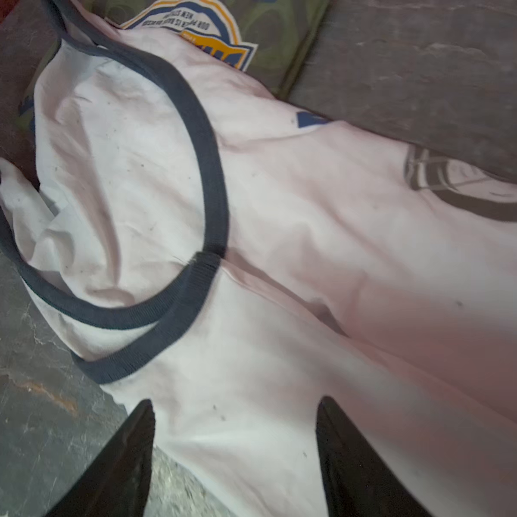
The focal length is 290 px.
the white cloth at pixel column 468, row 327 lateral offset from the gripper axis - Right: 125mm.
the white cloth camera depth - 151mm.
